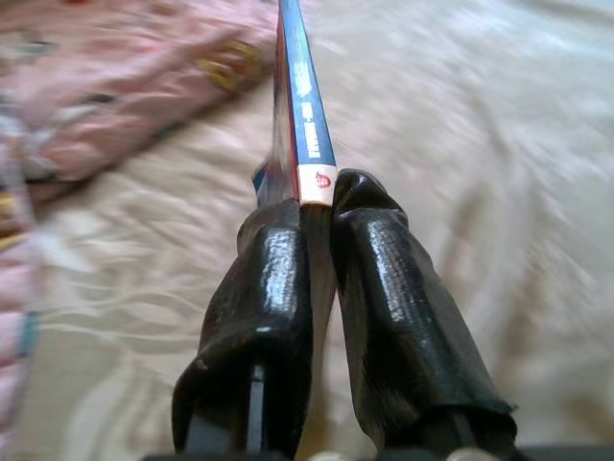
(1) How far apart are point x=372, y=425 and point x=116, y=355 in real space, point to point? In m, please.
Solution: About 0.22 m
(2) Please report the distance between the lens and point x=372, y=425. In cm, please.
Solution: About 7 cm
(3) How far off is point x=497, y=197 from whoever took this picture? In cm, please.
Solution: About 30 cm
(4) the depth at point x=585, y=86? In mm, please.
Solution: About 390 mm
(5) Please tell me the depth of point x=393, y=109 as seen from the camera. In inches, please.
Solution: About 16 in
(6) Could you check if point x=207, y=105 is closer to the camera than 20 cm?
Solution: No
